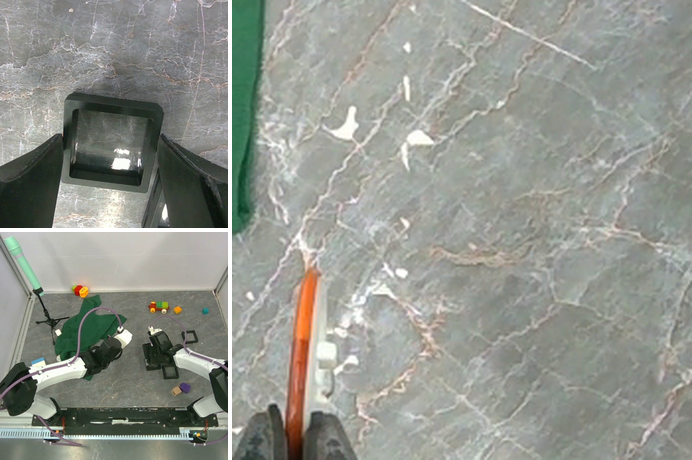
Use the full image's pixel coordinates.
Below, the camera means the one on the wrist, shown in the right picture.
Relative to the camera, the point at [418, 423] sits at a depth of 25.8 cm.
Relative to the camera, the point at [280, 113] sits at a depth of 28.7 cm.
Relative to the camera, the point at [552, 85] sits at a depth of 26.6 cm.
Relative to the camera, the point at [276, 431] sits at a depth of 12.8 cm.
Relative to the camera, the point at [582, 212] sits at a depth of 25.8 cm.
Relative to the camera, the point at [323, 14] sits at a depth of 28.9 cm.
